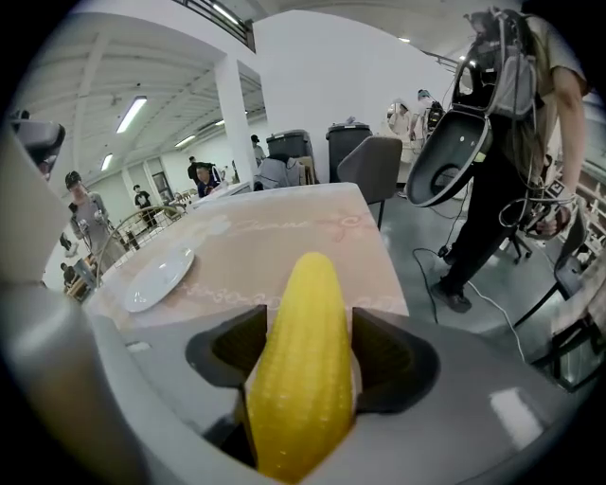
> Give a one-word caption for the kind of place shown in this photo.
Workshop
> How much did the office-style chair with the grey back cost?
The photo doesn't show what the chair cost, so I can't tell.
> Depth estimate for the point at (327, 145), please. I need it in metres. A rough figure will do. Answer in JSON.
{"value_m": 2.1}
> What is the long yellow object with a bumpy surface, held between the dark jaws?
An ear of corn
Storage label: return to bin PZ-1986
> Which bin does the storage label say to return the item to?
The label says to return it to bin PZ-1986.
